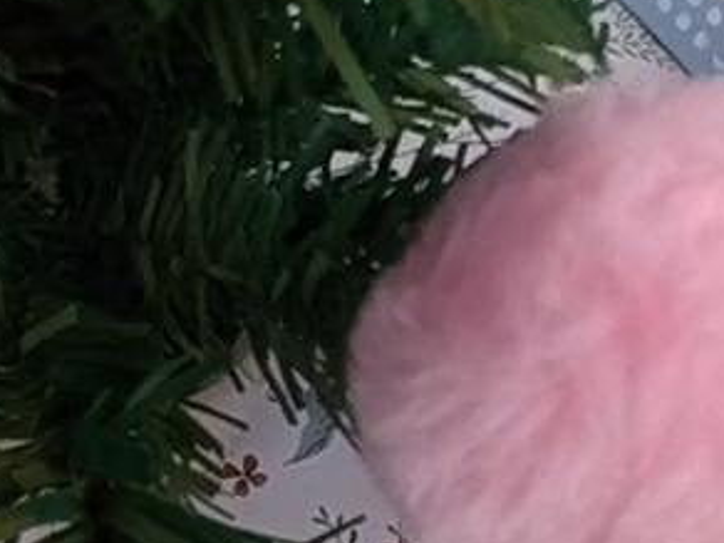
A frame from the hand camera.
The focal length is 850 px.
Q1. closest to cam between the spot at (697, 63) and the spot at (722, 281)? Format: JSON
A1. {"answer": "spot at (722, 281)"}

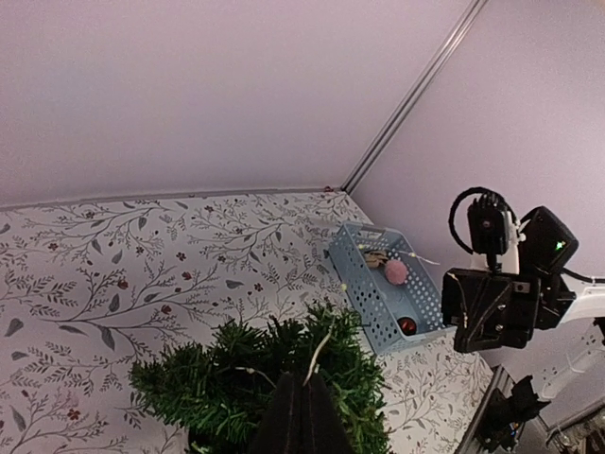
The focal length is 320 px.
Q2. closest to cam between the spot at (440, 383) and the spot at (438, 261)? Format: JSON
A2. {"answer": "spot at (440, 383)"}

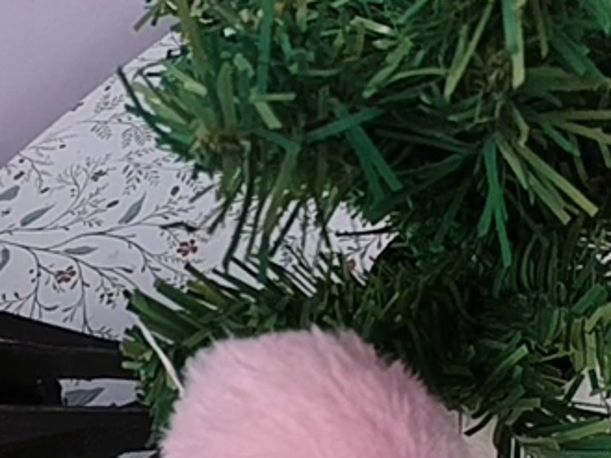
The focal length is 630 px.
Q3. closest to cam between the spot at (279, 401) and the spot at (537, 360)? Format: JSON
A3. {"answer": "spot at (279, 401)"}

